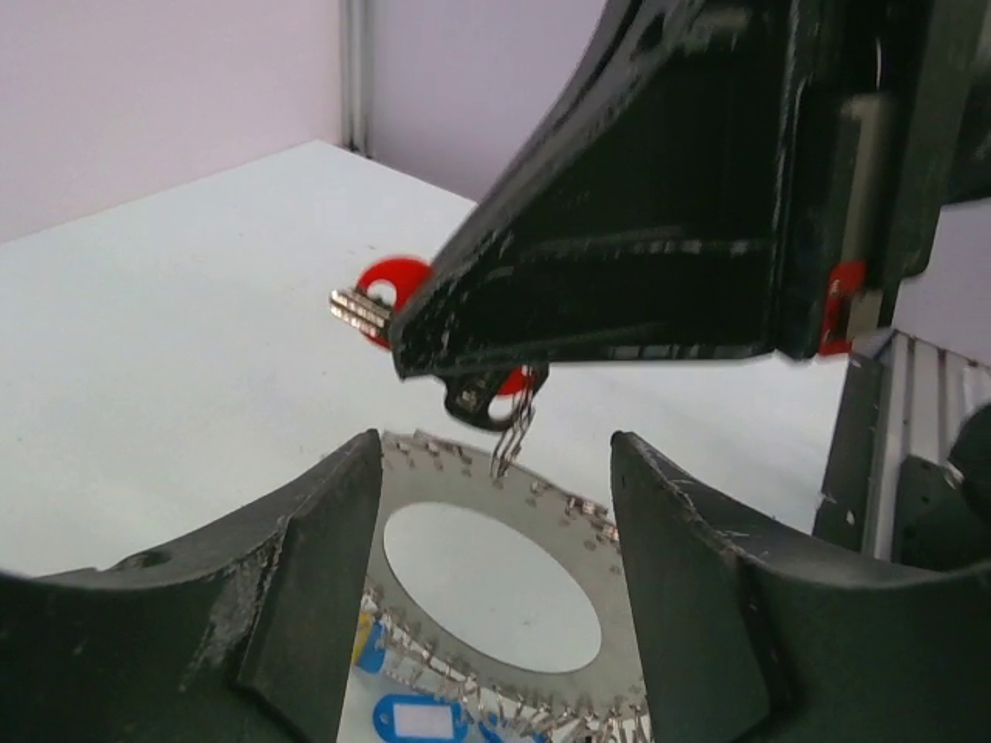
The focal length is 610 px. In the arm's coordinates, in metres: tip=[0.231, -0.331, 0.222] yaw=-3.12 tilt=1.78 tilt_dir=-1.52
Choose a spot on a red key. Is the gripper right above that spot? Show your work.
Red key: pixel (389, 293)
Where the gripper would land: (493, 448)
Gap right in the image: about -0.028 m
Gap up in the image: about 0.011 m
Image right, in the arm's axes = (cos(yaw), sin(yaw)) = (cos(-3.12), sin(-3.12)) = (-1.000, -0.022)
Image up, in the arm's axes = (-sin(yaw), cos(yaw)) = (0.022, -1.000)
Move = gap right * image right + gap up * image up = -0.028 * (-1.000, -0.022) + 0.011 * (0.022, -1.000) = (0.028, -0.010) m
Goal = tip + move = (0.231, -0.331) + (0.028, -0.010) = (0.259, -0.341) m
Length of the move = sqrt(0.028^2 + (-0.010)^2) = 0.030 m
Lined up (within 0.02 m)? 0.030 >= 0.02, so no
